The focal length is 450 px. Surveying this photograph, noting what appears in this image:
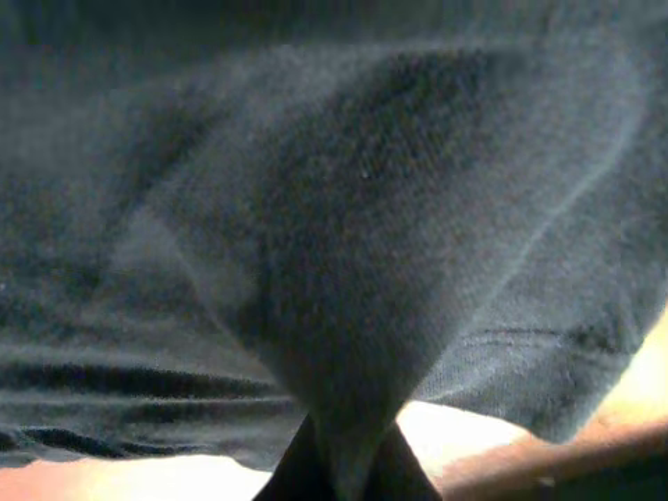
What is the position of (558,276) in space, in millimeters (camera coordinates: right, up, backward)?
(33, -4, -65)

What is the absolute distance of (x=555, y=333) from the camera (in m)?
0.075

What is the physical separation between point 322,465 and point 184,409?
0.050m

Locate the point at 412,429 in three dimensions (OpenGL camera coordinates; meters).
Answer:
(0.020, -0.044, -0.112)

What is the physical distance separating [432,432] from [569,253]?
0.069 m

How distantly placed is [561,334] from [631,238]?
0.076 ft

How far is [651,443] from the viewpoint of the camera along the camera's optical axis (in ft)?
0.385

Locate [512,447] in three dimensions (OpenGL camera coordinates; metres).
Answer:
(0.049, -0.053, -0.120)

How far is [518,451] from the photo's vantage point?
4.84 inches

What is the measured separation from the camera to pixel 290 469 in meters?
0.061

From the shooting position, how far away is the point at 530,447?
0.393ft

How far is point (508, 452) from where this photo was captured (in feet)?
0.407

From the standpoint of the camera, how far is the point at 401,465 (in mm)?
62

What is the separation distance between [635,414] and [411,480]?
0.077 metres

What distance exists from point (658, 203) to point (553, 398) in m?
0.054

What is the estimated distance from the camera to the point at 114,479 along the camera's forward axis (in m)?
0.148

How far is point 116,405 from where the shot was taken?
0.099 meters

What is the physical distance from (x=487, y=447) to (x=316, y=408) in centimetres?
6.7
